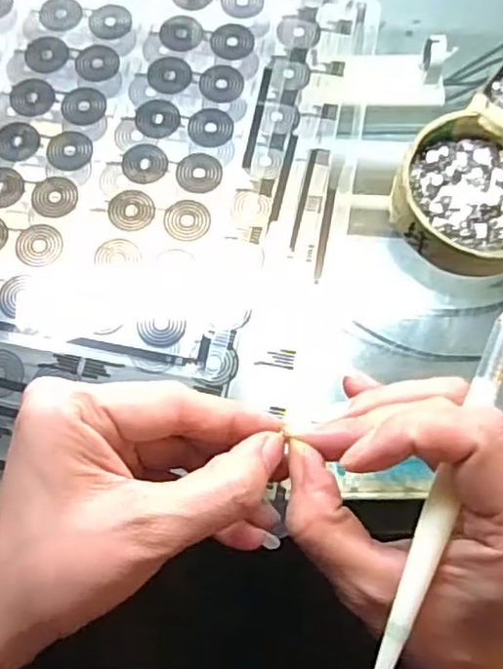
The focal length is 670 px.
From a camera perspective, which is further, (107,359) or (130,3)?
(130,3)

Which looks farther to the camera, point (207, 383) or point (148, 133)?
point (148, 133)

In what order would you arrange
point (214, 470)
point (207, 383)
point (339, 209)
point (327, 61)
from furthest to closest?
point (327, 61)
point (339, 209)
point (207, 383)
point (214, 470)

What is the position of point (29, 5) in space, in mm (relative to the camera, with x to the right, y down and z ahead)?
(-131, -192, 414)

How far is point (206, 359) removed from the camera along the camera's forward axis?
0.329m

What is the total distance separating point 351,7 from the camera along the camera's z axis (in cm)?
42.2

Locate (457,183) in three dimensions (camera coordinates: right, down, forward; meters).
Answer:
(0.106, -0.076, 0.365)

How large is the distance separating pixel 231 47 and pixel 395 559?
31.2 cm

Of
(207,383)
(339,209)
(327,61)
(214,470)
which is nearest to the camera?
(214,470)

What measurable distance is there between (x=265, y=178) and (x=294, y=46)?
0.091 meters

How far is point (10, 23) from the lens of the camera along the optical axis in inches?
16.06

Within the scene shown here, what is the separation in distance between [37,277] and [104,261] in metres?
0.035

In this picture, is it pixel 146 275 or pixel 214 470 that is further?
pixel 146 275

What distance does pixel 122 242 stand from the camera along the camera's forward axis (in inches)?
13.87

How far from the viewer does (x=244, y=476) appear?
204 mm

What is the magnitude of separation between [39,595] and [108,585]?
20 millimetres

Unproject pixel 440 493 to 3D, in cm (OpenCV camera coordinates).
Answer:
(5.8, 4.9, 20.5)

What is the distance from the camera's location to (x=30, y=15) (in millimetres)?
411

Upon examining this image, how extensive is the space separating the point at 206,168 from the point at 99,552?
0.239 metres

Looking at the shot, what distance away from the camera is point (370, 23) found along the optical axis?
1.377 feet

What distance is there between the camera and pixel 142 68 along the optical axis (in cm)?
39.9

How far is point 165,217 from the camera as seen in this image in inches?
14.15

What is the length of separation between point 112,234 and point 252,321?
0.087 meters
